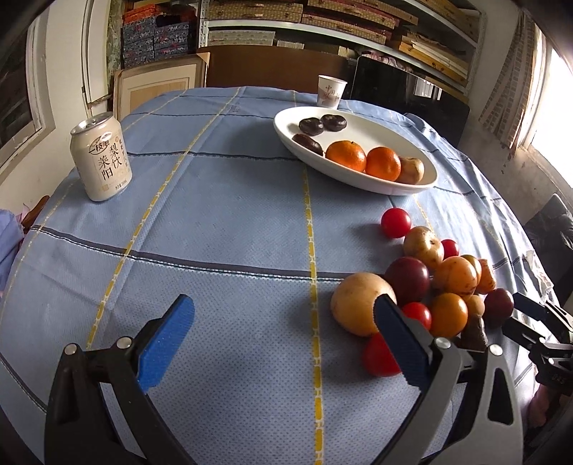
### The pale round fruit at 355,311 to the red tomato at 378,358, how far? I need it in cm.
Around 3.4 cm.

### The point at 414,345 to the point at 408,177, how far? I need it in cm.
Around 23.4 cm.

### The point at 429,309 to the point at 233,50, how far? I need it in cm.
Around 143.2 cm.

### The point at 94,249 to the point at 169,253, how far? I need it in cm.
Around 8.4 cm.

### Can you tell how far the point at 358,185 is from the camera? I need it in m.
Around 0.222 m.

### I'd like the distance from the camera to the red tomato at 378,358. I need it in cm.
Around 10.7 cm.

